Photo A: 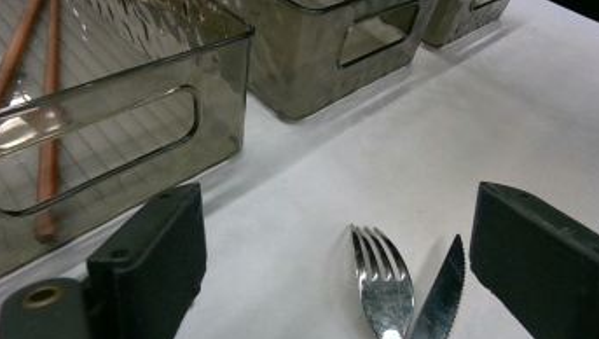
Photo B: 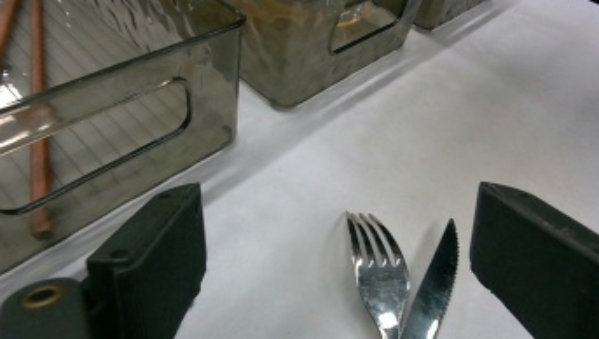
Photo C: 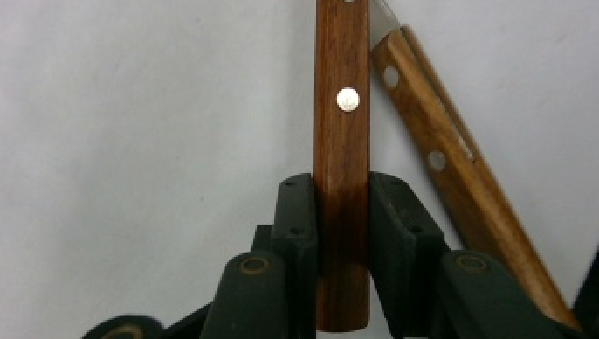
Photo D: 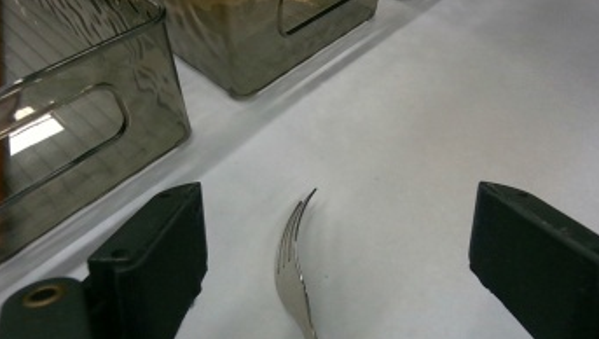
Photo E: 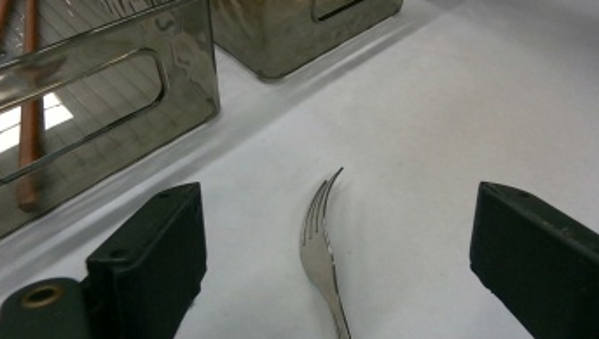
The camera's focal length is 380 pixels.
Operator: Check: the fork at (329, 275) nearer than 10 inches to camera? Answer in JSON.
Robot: {"answer": true}
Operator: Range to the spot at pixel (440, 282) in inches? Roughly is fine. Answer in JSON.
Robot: {"answer_in": 7}
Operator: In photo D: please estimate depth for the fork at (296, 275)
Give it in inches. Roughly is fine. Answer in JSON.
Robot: {"answer_in": 7}
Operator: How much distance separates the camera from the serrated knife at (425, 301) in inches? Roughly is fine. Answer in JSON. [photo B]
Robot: {"answer_in": 7}
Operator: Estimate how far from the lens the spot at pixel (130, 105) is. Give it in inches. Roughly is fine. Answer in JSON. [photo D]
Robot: {"answer_in": 7}
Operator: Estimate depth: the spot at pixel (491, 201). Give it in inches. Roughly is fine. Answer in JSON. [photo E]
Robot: {"answer_in": 3}
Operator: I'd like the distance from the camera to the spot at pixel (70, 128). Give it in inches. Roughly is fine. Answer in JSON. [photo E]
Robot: {"answer_in": 8}
